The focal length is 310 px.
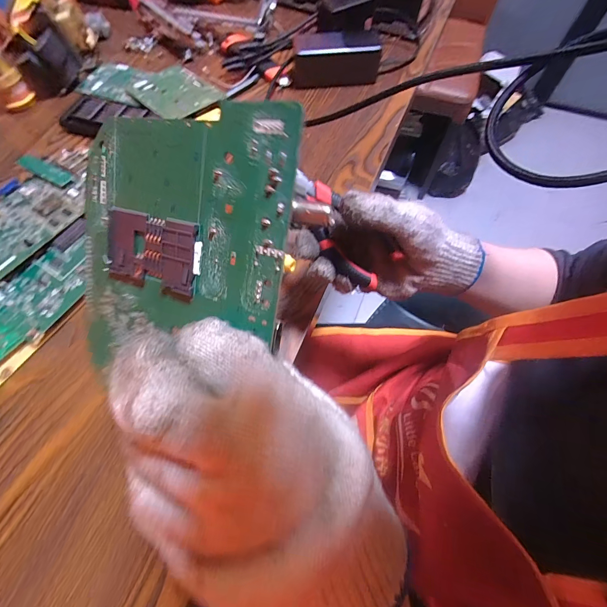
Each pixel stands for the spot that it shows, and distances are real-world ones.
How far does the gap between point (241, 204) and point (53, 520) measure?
0.30 m

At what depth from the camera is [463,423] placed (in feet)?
0.99

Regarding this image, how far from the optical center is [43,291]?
0.32 m

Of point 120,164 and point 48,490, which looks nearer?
point 120,164

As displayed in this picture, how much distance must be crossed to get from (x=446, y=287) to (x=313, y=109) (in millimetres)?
365

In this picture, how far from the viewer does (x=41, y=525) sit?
0.797 ft

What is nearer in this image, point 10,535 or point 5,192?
point 10,535

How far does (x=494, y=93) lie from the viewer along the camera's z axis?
3.873ft

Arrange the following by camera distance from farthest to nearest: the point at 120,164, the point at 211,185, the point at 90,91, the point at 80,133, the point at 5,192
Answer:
the point at 90,91, the point at 80,133, the point at 5,192, the point at 120,164, the point at 211,185

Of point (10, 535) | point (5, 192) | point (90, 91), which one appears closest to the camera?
point (10, 535)

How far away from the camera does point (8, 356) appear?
29.6cm

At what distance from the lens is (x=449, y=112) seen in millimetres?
972

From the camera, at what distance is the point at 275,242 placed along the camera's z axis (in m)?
0.12

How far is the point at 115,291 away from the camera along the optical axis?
0.531ft

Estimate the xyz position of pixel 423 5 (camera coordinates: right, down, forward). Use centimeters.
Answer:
(20.2, -50.4, 52.7)

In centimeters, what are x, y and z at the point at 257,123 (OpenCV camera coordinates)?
(-1.7, -6.5, 11.3)

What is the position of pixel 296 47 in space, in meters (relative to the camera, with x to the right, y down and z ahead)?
(-0.010, -0.394, 0.479)

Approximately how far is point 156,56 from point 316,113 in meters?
0.29

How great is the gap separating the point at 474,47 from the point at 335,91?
90.9 cm

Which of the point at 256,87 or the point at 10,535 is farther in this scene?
the point at 256,87

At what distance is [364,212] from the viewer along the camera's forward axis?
8.74 inches

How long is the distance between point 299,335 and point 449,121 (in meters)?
1.04

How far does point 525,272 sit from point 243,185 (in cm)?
32.1
